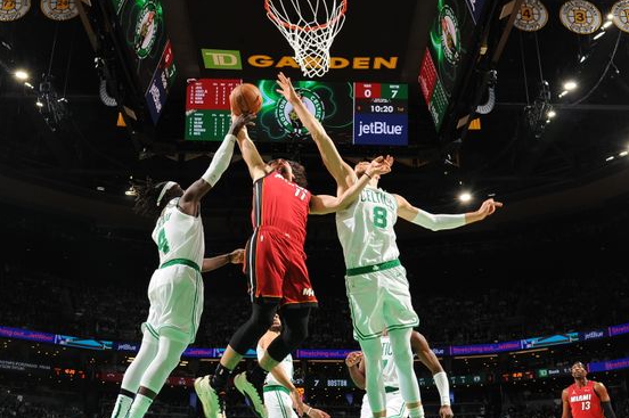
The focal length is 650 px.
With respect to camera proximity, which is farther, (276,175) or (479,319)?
(479,319)

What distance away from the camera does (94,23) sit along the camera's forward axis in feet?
30.5

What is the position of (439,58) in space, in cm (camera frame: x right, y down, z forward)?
(199, -239, 1040)

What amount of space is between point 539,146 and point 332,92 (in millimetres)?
11428

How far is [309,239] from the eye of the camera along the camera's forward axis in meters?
30.3

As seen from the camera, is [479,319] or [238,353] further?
[479,319]

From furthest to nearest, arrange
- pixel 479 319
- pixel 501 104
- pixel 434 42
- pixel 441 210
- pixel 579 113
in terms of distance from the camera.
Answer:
pixel 479 319 → pixel 441 210 → pixel 579 113 → pixel 501 104 → pixel 434 42

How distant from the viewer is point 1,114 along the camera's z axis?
21.1 meters

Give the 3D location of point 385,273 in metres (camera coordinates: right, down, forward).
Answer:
(0.59, 0.54, 5.31)

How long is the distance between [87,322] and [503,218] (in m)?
20.4

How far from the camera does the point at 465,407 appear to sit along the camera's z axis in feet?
109

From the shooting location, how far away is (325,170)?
15013mm

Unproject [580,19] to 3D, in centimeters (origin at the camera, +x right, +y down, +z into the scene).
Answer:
(479, -340, 1174)

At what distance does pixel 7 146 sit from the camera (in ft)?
73.1

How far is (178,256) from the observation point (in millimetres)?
5335

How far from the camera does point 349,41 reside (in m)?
11.6

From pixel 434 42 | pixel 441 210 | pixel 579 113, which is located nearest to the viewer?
pixel 434 42

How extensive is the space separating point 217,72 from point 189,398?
25274mm

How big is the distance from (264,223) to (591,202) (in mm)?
25928

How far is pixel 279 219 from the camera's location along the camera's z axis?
506cm

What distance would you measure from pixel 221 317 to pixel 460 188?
594 inches

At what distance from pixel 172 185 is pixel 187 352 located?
26.4 metres

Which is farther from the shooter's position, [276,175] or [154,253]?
[154,253]
